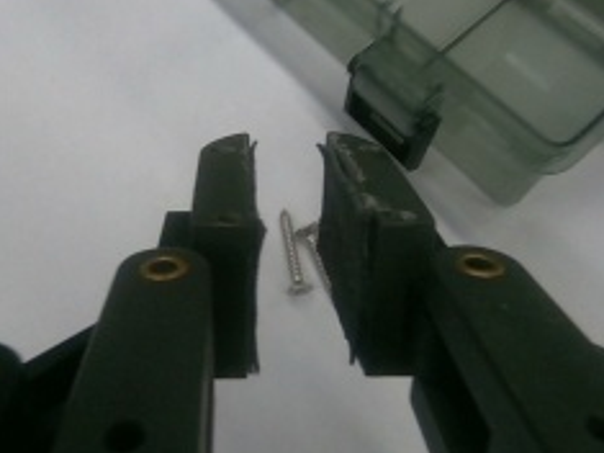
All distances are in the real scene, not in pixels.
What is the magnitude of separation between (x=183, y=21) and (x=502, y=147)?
0.11m

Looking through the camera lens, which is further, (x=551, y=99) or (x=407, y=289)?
(x=551, y=99)

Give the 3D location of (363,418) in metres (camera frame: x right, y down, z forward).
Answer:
(0.015, 0.047, 0.143)

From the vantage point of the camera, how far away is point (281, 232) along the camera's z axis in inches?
6.23

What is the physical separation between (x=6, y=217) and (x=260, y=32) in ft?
0.33

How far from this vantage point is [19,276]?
0.520ft

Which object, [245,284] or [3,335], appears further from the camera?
[3,335]

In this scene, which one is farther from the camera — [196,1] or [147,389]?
[196,1]

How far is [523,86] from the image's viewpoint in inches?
6.53

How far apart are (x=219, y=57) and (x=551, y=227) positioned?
109 millimetres

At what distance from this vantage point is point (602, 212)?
15.5 centimetres

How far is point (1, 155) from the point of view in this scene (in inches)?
6.71

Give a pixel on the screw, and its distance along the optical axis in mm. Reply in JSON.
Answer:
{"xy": [291, 250], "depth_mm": 156}

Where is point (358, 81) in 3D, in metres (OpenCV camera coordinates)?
(0.014, -0.037, 0.142)

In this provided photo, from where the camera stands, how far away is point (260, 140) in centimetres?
16.7

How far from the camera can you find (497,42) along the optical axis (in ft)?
0.56

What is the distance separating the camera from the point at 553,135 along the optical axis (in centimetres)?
16.1

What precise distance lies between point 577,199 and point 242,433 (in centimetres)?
10.7
